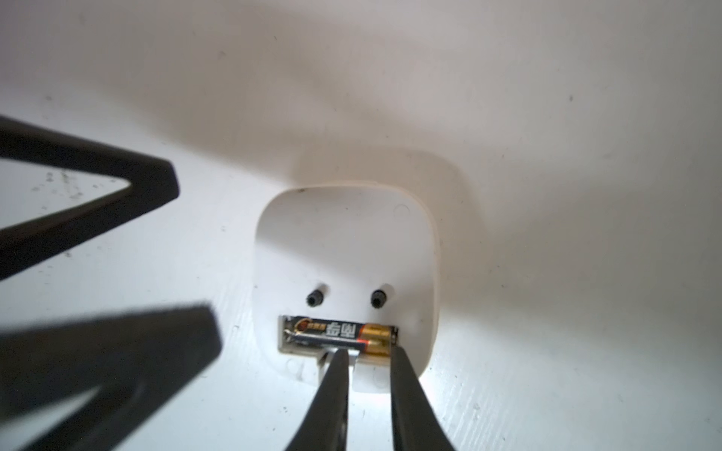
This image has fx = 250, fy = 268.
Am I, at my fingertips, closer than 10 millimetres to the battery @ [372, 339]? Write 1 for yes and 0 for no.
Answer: 0
